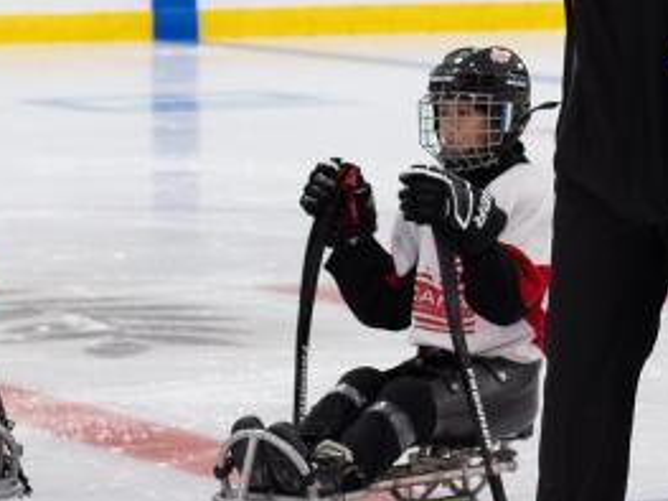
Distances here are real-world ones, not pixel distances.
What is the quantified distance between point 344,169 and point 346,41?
2016cm

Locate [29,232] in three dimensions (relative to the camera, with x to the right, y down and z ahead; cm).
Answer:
(-89, -5, 1644)

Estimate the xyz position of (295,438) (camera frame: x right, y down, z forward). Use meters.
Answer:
(-0.06, 0.30, 9.10)

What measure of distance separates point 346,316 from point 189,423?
2.72 m

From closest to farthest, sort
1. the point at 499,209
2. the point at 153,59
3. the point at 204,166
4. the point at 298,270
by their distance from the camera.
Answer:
the point at 499,209 → the point at 298,270 → the point at 204,166 → the point at 153,59

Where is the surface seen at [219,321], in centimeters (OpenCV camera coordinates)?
(-27, 17, 1354)

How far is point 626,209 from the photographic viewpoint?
703cm

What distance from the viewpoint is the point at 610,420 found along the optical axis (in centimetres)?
721

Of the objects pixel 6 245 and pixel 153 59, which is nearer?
pixel 6 245

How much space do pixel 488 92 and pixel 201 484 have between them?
125 centimetres

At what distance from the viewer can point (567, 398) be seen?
7.22 m

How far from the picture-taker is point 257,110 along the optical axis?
75.0 feet

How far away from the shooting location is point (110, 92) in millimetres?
24297

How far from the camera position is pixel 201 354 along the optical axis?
500 inches

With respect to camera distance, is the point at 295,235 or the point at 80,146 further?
the point at 80,146

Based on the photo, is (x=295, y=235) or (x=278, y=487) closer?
(x=278, y=487)

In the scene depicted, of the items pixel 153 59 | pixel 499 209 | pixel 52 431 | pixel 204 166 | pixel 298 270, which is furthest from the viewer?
pixel 153 59

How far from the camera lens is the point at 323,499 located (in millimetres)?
8989

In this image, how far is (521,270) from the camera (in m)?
9.25

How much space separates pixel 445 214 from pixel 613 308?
1.46 metres

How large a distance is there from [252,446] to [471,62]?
0.73 m

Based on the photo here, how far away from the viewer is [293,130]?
21453mm

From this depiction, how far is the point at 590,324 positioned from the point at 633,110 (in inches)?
12.9
